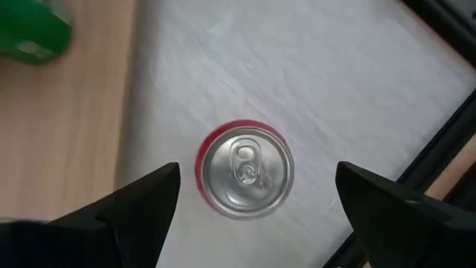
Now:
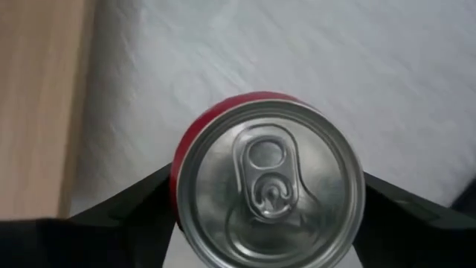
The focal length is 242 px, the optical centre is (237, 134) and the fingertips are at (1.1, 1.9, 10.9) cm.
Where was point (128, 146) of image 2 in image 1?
[154, 149]
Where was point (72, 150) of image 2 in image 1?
[121, 157]
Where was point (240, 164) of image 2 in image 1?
[232, 158]
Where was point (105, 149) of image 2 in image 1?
[137, 152]
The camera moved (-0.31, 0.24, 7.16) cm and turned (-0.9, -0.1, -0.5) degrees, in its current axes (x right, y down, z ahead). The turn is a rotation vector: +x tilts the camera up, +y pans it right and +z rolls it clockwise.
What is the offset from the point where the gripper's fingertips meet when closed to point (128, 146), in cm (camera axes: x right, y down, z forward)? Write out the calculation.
In image 1: (154, 149)
Lens distortion: small
Corrected for the turn = (154, 149) rotated by (0.9, 0.1, 0.5) degrees = (154, 144)
Disparity in x = 154 - 128 = 26 px
Pixels from centre = 154 - 237 = -83 px
Depth = (focal length * move right - pixels from centre * move ahead) / disparity = (242 * (-0.31) - (-83) * 7.16) / 26 = (-75.02 - (-594.28)) / 26 = 519.26 / 26 = 20.0 cm
Right of the camera = (x - centre x) * depth / focal length = (128 - 237) * 20.0 / 242 = -9.0 cm
Down from the camera = (y - centre y) * depth / focal length = (146 - 134) * 20.0 / 242 = 1.0 cm
Offset = (right, down, depth) - fingertips = (-9.0, 1.0, 20.0) - (1.1, 1.9, 10.9) = (-10.1, -0.9, 9.1) cm
Between the fingers? no
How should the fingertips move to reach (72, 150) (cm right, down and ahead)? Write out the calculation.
In image 1: (121, 157)
Lens distortion: small
Corrected for the turn = (121, 157) rotated by (0.9, 0.1, 0.5) degrees = (121, 152)
Disparity in x = 121 - 72 = 49 px
Pixels from centre = 121 - 237 = -116 px
Depth = (focal length * move right - pixels from centre * move ahead) / disparity = (242 * (-0.31) - (-116) * 7.16) / 49 = (-75.02 - (-830.56)) / 49 = 755.54 / 49 = 15.4 cm
Right of the camera = (x - centre x) * depth / focal length = (72 - 237) * 15.4 / 242 = -10.5 cm
Down from the camera = (y - centre y) * depth / focal length = (150 - 134) * 15.4 / 242 = 1.0 cm
Offset = (right, down, depth) - fingertips = (-10.5, 1.0, 15.4) - (1.1, 1.9, 10.9) = (-11.6, -0.9, 4.5) cm
Between the fingers? no
